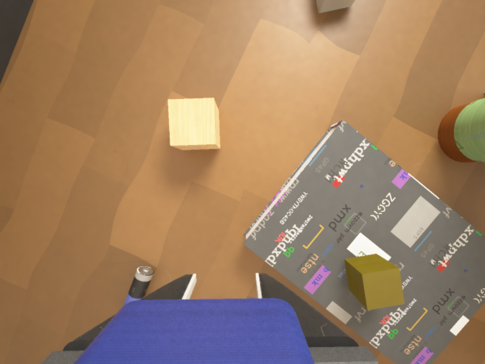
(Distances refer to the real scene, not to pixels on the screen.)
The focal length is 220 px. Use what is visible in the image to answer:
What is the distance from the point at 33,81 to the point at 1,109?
0.038m

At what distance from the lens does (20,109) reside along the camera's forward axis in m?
0.193

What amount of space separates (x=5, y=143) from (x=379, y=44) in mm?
341

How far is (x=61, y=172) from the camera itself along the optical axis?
7.72 inches

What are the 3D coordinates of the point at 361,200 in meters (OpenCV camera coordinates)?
(0.094, 0.015, 0.173)

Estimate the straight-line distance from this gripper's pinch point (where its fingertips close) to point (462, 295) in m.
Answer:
0.198

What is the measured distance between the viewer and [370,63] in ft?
0.629

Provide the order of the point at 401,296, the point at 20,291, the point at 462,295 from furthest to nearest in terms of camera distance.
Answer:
the point at 20,291
the point at 462,295
the point at 401,296

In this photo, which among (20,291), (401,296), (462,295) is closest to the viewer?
(401,296)

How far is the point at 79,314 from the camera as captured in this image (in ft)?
0.665

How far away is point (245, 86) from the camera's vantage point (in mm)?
193

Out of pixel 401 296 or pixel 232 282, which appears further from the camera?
pixel 232 282

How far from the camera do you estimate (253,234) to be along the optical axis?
0.174 meters

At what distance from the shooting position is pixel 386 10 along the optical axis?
0.622ft

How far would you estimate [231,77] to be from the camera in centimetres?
19.2

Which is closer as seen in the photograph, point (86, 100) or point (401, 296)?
point (401, 296)

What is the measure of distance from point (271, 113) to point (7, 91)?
23.3cm

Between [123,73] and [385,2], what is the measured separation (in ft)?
0.773

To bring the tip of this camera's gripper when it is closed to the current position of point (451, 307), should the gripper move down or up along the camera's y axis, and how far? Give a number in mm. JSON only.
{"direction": "down", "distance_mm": 48}

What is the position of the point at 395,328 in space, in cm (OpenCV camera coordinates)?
(12.5, 11.9, 17.8)

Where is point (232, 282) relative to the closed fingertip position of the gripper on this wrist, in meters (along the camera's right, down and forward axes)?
(0.000, 0.038, 0.077)

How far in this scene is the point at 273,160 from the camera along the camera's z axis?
0.196 metres

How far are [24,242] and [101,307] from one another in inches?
3.62

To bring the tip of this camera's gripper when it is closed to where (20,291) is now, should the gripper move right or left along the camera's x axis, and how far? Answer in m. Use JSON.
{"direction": "left", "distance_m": 0.194}

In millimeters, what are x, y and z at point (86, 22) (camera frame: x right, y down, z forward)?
(-135, -138, 190)

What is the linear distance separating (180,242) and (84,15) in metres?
0.215
